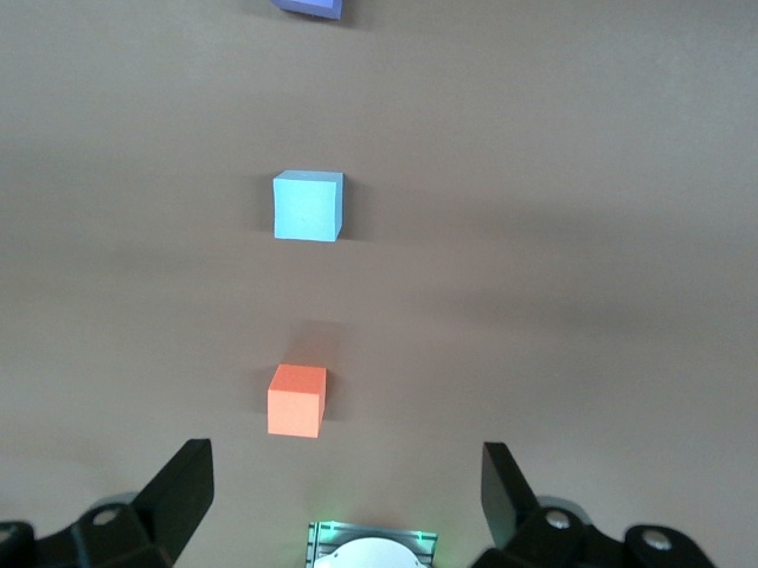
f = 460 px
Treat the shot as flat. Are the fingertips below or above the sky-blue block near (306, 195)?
below
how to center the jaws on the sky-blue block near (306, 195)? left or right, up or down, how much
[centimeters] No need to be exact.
6 left, 11 up
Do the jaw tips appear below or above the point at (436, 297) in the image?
below
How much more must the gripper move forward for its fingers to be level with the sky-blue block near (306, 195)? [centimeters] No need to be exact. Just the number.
29
